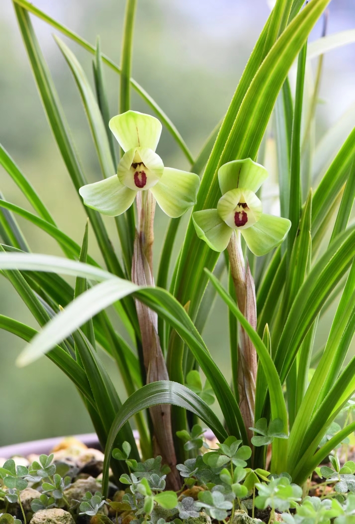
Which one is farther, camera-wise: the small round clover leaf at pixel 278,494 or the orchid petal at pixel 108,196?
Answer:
orchid petal
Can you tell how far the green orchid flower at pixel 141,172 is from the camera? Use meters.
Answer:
0.205
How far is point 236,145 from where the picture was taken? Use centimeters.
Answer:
20.9
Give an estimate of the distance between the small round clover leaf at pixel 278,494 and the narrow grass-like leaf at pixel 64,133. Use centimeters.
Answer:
16.6
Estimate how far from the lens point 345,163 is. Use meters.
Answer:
0.223
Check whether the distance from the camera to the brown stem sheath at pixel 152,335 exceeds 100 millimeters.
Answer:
yes
